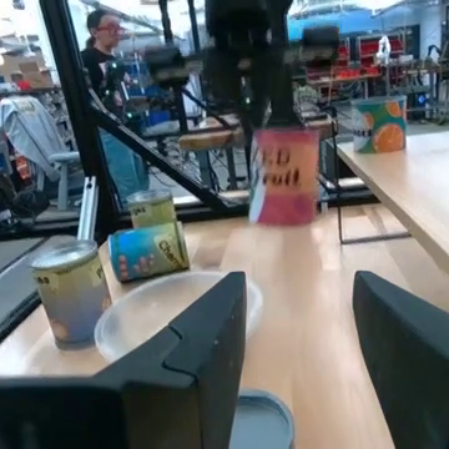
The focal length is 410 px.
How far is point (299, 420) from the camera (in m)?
0.303
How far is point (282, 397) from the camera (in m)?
0.329
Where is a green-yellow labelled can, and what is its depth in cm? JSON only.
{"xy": [151, 206], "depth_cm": 58.6}
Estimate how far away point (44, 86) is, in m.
4.137
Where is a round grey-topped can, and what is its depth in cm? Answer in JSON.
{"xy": [251, 425], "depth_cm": 23.6}
